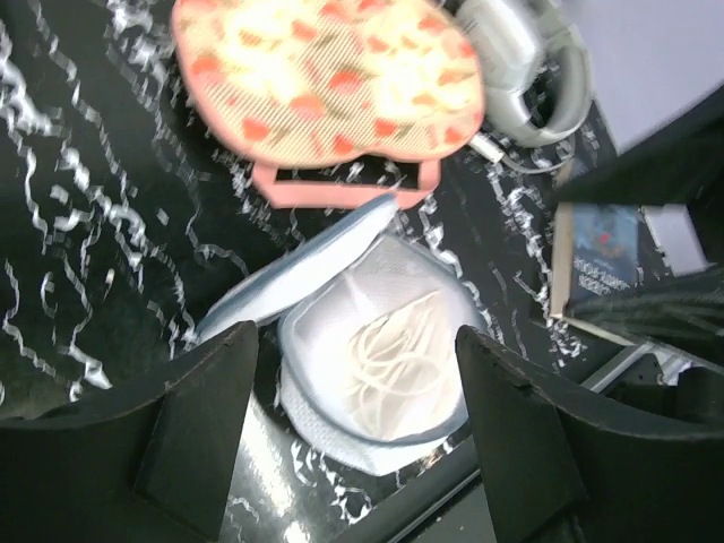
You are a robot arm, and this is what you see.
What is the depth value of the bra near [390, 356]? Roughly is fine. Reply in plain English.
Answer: The picture puts the bra near [390, 356] at a depth of 356 millimeters.
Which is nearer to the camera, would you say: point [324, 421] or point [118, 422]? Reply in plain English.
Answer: Of point [324, 421] and point [118, 422], the lower depth value goes to point [118, 422].
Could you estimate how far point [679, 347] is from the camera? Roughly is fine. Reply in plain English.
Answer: Measured from the camera, point [679, 347] is 194 millimeters away.
